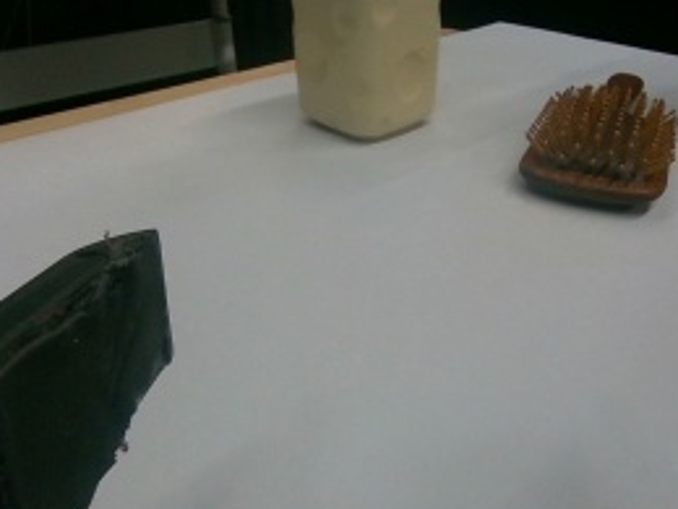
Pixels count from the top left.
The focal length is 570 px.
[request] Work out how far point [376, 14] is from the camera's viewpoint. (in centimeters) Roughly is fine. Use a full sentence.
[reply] From the lens, point [376, 14] is about 34 centimeters away.
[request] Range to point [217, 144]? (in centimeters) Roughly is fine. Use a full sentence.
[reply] The estimated depth of point [217, 144] from the camera is 40 centimeters.
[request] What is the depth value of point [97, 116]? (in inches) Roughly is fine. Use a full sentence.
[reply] Looking through the camera, point [97, 116] is about 20 inches away.
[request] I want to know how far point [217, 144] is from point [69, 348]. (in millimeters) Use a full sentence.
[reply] From point [217, 144] to point [69, 348] it is 340 millimeters.
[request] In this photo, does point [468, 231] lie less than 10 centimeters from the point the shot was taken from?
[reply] no
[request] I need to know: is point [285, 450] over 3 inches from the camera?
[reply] yes
